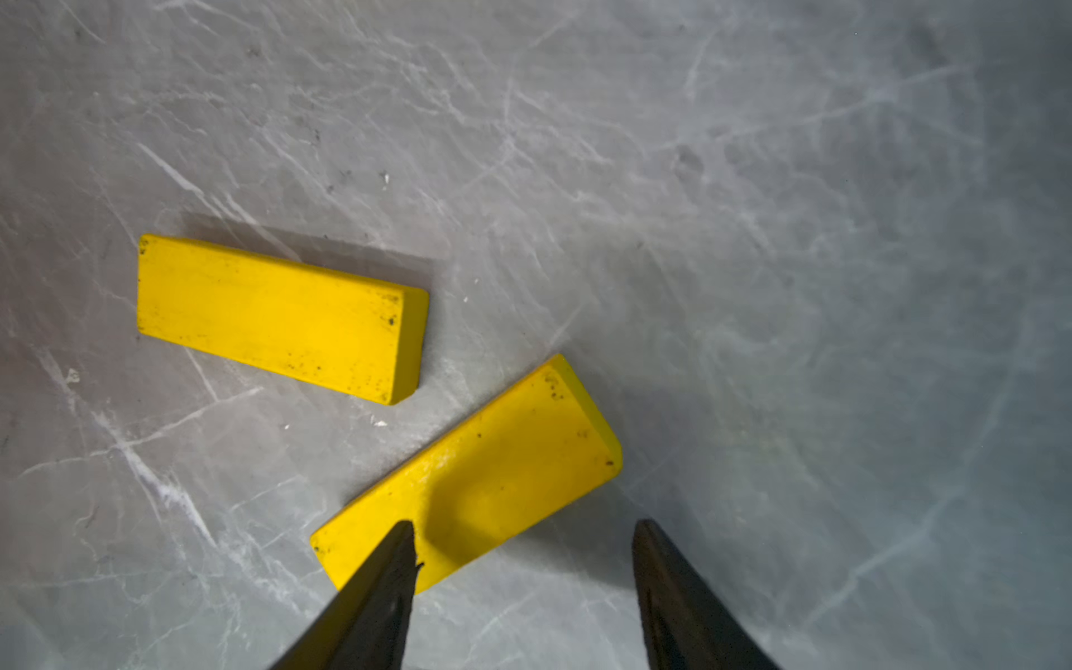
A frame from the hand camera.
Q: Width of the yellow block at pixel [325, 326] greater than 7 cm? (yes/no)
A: no
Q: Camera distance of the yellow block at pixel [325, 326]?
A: 10.3 cm
